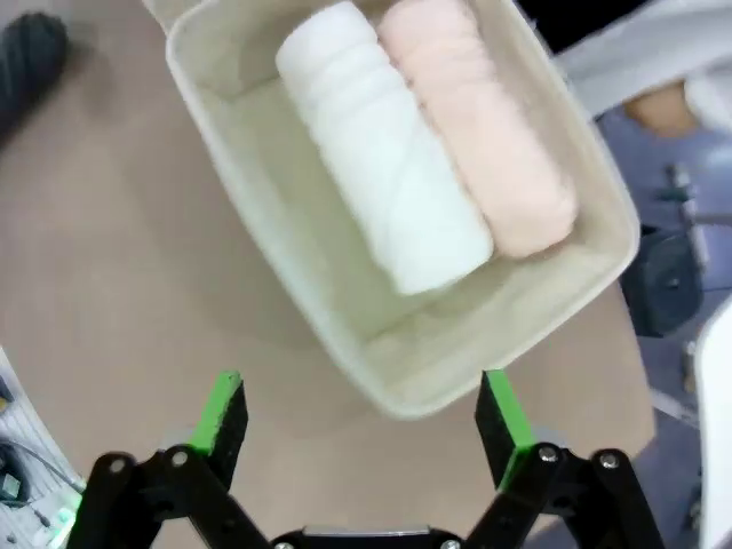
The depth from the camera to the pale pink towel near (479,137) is 26.6 centimeters.
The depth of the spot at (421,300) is 35.0 centimeters.
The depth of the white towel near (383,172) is 26.3 centimeters.
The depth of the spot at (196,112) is 20.6 centimeters.
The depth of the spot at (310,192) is 33.1 centimeters.
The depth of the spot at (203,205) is 32.5 centimeters.
